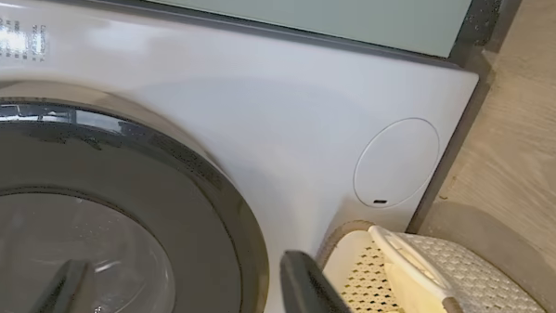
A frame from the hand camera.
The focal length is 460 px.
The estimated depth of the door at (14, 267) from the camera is 434 millimetres.
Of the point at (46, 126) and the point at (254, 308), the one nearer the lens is the point at (46, 126).
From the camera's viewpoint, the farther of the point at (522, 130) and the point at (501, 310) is the point at (522, 130).
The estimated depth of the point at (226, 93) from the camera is 442 millimetres.
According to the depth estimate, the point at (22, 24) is 344 millimetres from the camera.
